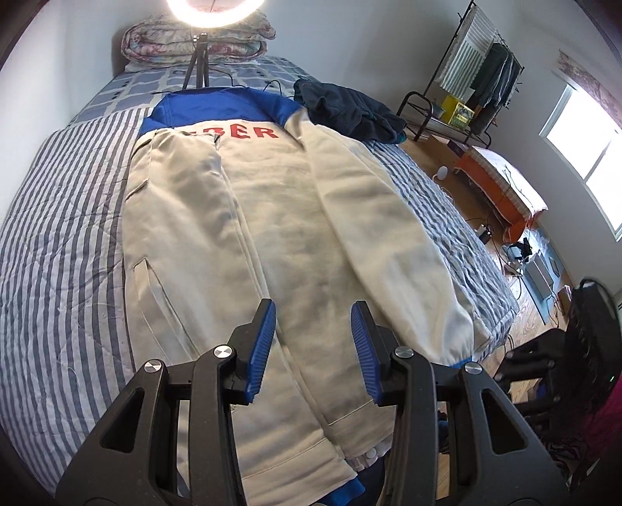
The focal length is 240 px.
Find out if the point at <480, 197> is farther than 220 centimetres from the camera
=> no
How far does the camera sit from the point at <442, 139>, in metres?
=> roughly 1.937 metres
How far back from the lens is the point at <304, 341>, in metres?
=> roughly 0.225 metres
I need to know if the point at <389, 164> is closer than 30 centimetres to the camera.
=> no
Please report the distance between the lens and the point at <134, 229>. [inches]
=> roughly 8.4 inches
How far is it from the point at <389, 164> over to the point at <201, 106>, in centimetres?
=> roughly 47.3 centimetres
